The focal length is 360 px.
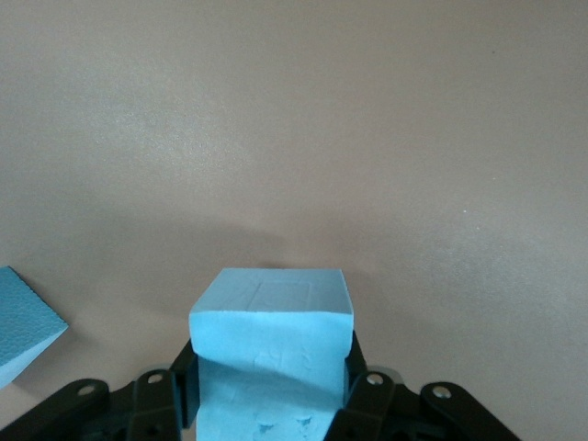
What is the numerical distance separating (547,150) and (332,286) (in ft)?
0.603

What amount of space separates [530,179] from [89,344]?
1.056 ft

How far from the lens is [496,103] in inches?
9.08

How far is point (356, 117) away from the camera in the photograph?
23.1 cm

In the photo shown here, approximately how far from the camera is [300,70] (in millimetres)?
228

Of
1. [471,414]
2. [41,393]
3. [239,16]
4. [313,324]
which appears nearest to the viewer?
[471,414]

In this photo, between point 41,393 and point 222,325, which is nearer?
point 222,325

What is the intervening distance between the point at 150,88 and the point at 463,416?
0.239 m

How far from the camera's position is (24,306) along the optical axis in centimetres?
23.0

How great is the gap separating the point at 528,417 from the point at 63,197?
0.357m

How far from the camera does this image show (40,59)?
0.745 feet

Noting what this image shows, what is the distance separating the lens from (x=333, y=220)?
23.8 centimetres

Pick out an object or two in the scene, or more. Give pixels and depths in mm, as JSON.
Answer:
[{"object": "light blue cube", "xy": [271, 322], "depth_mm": 130}]

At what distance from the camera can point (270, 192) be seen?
0.774 ft

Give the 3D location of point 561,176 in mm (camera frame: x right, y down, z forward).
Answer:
(177, -32, 236)

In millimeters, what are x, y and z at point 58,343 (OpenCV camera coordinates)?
(-167, 83, 247)

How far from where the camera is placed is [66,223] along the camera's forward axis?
0.781 feet

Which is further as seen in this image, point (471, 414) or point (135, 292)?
point (135, 292)
